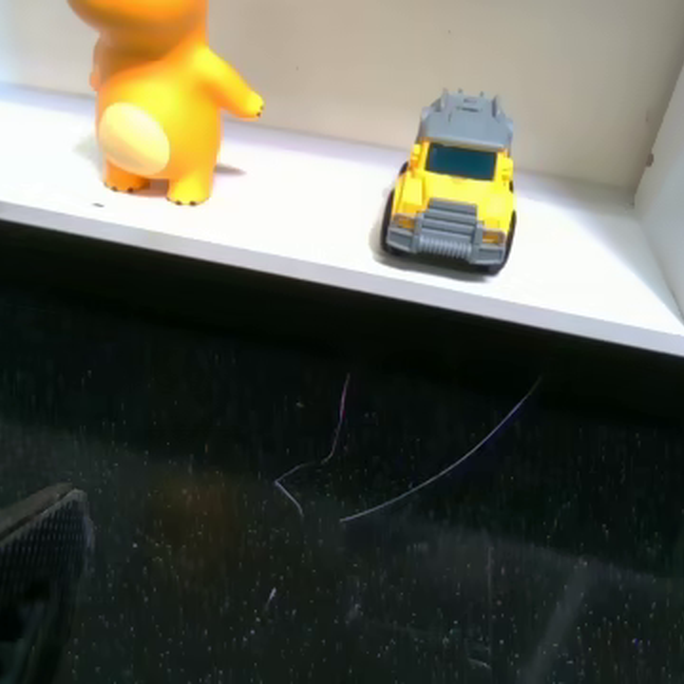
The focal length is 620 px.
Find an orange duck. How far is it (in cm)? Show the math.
Location: (158, 95)
Endpoints: (97, 109), (244, 81)
Span in the image = sqrt((244 - 97)**2 + (109 - 81)**2) = 150 px
Actual span ~ 7.7 cm
Depth = focal length * actual span / span in the image = 620 * 7.7 / 150 = 31.8 cm
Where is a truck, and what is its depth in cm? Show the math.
Location: (460, 185)
Endpoints: (404, 167), (513, 190)
Span in the image = sqrt((513 - 404)**2 + (190 - 167)**2) = 111 px
Actual span ~ 5.3 cm
Depth = focal length * actual span / span in the image = 620 * 5.3 / 111 = 29.6 cm
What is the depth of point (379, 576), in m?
0.270
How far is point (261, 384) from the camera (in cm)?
36.9
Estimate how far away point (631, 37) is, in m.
0.384
